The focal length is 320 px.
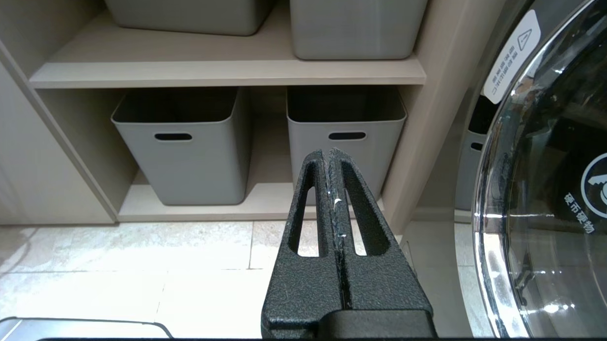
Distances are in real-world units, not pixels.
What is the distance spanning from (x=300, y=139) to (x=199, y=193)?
0.33 metres

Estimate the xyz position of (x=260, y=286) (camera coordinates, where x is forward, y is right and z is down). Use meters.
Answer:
(0.766, -0.106, 0.280)

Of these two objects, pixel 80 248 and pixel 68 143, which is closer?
pixel 68 143

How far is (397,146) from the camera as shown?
754 millimetres

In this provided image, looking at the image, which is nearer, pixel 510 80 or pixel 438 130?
pixel 510 80

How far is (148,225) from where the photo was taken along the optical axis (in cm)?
87.7

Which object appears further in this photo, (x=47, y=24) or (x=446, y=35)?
(x=47, y=24)

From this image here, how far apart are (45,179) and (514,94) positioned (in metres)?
0.92

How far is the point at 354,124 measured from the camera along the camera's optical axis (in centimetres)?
66.6

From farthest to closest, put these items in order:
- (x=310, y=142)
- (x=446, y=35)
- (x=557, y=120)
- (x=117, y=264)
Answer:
(x=117, y=264) → (x=310, y=142) → (x=446, y=35) → (x=557, y=120)

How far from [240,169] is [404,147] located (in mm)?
402

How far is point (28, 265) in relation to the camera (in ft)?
2.59

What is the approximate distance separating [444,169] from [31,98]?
74.7cm

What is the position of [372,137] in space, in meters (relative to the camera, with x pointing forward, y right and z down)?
(0.702, 0.149, -0.074)

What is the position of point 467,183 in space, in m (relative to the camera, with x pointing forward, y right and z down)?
(0.438, 0.225, 0.018)

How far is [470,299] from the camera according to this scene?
417 mm

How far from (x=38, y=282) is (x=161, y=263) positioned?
0.29 metres

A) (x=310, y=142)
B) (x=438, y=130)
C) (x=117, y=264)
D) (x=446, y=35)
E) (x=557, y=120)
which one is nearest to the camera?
(x=557, y=120)

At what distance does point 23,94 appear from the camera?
1.844 feet

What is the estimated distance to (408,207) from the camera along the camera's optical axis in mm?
779

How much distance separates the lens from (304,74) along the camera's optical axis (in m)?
0.59

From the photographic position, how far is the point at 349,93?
2.831ft

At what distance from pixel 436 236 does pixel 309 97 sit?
0.49 metres
